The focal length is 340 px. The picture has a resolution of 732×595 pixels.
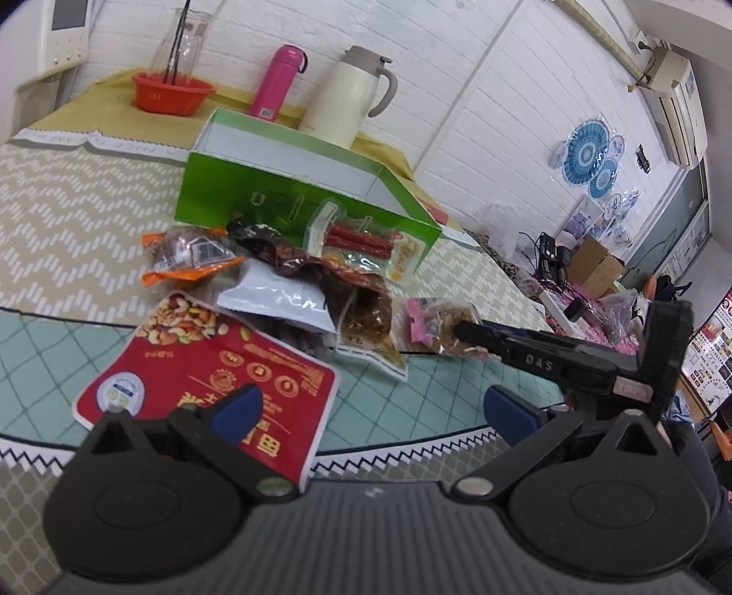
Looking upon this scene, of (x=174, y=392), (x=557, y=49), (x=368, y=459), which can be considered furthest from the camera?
(x=557, y=49)

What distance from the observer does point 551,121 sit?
0.96 m

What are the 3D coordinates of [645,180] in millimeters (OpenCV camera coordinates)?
(1522, -705, 1389)

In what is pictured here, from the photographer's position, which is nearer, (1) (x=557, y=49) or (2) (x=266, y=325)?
(2) (x=266, y=325)

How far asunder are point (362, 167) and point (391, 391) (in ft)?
1.26

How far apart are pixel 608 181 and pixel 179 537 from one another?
180.9cm

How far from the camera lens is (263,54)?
1.907 ft

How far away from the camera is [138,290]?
194 millimetres

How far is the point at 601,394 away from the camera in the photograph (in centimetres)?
20.6

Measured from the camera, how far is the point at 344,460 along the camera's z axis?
7.31 inches

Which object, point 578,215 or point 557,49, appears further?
point 578,215

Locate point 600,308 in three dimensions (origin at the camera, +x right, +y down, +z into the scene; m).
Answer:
(0.964, 0.019, 1.245)

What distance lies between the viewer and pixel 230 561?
37 millimetres

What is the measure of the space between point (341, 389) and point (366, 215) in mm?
180

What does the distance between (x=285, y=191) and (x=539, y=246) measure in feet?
3.62

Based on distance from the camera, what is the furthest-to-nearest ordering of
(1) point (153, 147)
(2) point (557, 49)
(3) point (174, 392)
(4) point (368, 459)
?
(2) point (557, 49) → (1) point (153, 147) → (4) point (368, 459) → (3) point (174, 392)

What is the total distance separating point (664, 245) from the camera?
203.0 centimetres

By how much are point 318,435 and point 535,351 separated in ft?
0.53

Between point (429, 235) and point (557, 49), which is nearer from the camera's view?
point (429, 235)

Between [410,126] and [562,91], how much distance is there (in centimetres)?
61.0

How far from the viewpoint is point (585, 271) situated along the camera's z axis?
1413mm

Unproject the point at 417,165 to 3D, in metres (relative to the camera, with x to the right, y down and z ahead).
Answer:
(0.117, -0.405, 0.937)

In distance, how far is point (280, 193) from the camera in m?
0.29
